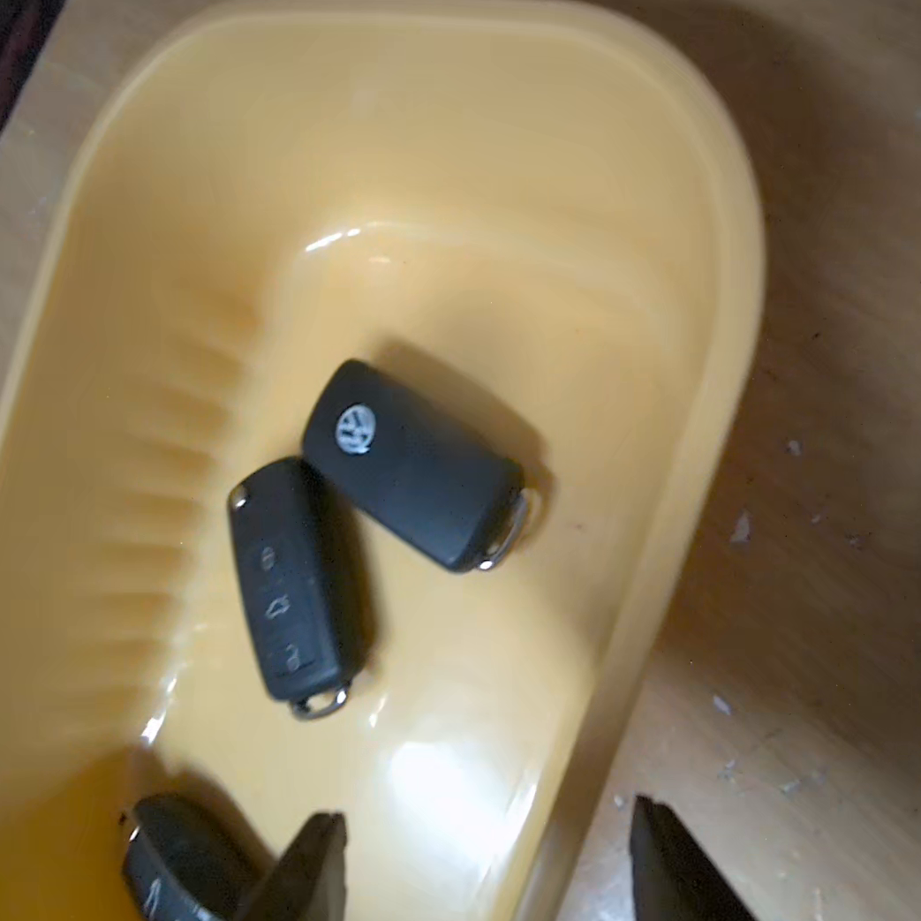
What is the distance between the logo key seen at [411, 466] and the button key seen at [298, 579], measured point to point, in inches? Answer in a sentence. Answer: The distance of the logo key seen at [411, 466] from the button key seen at [298, 579] is about 1.8 inches.
Do you know how wide the logo key seen at [411, 466] is, in inches? Answer in a sentence. Answer: Edge to edge, the logo key seen at [411, 466] spans 1.3 inches.
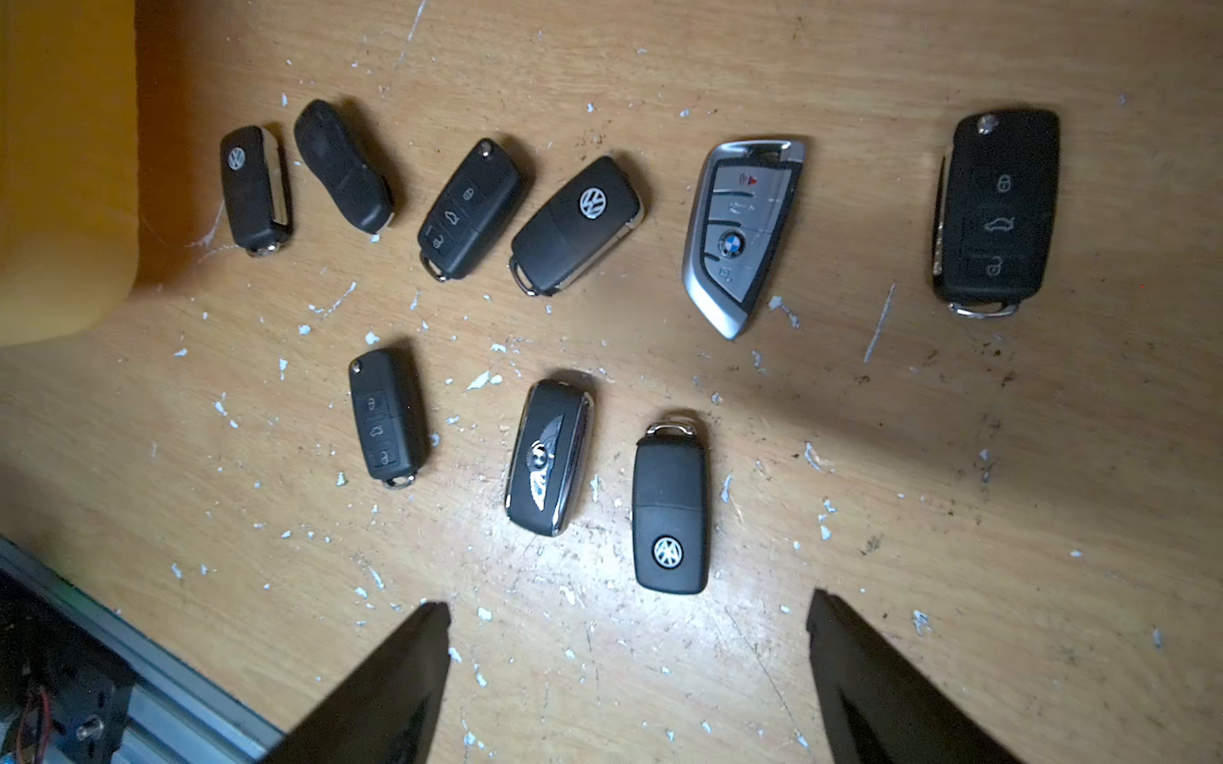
What is the distance between the worktop seen at [927, 495] and the Volkswagen key fob seen at [669, 516], measured point to point, in inches? Answer in a sentence. Answer: The distance of the worktop from the Volkswagen key fob is about 4.1 inches.
Do you know how wide the Volkswagen key fob is, in inches? Answer in a sentence. Answer: Edge to edge, the Volkswagen key fob spans 1.3 inches.
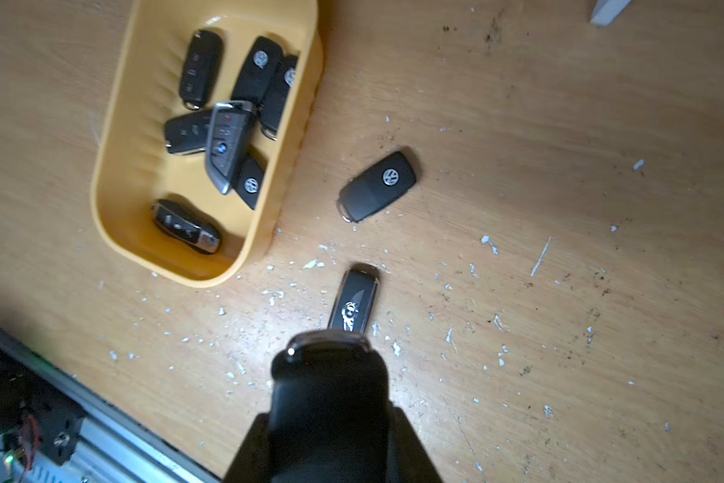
What is the distance between the winged-badge key seen at [353, 304] and the table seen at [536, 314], measured point to point, in inches? Answer in a sentence. Answer: The distance of the winged-badge key seen at [353, 304] from the table is about 5.7 inches.
Do you know how wide the round-badge key seen at [378, 186] is, in inches? Answer in a sentence. Answer: Edge to edge, the round-badge key seen at [378, 186] spans 1.3 inches.
